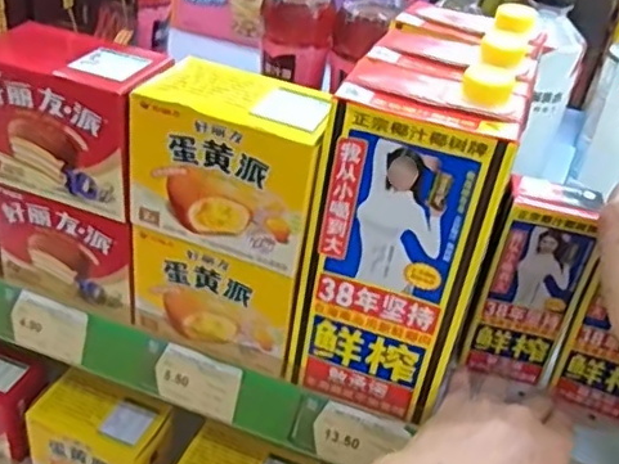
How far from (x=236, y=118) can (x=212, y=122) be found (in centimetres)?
1.2

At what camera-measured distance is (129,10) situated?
22.07 inches

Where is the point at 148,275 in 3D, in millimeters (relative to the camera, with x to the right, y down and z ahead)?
(-102, 28, 453)

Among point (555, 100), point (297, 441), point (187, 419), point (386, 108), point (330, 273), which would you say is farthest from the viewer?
point (187, 419)

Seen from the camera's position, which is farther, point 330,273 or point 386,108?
point 330,273

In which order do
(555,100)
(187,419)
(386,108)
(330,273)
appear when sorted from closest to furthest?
(386,108) → (330,273) → (555,100) → (187,419)

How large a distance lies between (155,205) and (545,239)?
0.229m

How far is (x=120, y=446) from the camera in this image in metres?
0.589

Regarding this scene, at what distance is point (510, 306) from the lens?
0.454 meters

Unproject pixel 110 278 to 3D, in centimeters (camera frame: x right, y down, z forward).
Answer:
(-13.0, 3.0, 46.6)

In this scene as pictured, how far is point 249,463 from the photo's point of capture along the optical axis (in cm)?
59.0

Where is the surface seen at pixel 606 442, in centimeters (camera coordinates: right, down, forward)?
(18.3, 13.0, 44.5)

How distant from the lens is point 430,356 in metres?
0.409

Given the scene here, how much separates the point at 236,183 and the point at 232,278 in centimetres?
6.6

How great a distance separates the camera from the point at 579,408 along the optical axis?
0.470 meters

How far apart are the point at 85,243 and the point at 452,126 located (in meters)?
0.249

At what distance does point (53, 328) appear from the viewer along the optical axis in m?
0.498

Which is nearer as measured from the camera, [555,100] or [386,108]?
[386,108]

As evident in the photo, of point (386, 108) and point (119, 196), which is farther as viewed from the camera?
point (119, 196)

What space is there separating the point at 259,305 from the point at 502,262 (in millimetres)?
150

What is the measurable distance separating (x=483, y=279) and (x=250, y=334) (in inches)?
5.86

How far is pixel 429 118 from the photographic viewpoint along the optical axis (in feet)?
1.130

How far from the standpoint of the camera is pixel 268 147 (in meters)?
0.371
